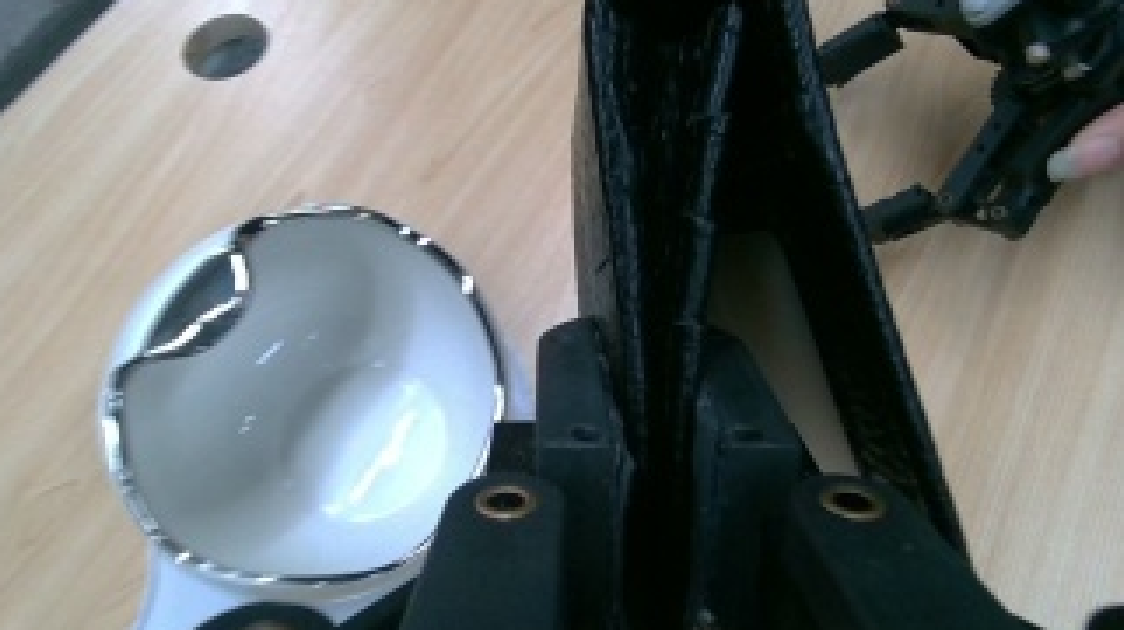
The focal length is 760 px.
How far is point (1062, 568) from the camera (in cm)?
29.7
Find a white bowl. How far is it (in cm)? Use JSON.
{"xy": [306, 386], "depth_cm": 32.1}
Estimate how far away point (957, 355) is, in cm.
33.6
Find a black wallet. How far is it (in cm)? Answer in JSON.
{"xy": [709, 159], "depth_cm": 9.2}
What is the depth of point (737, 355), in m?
0.097
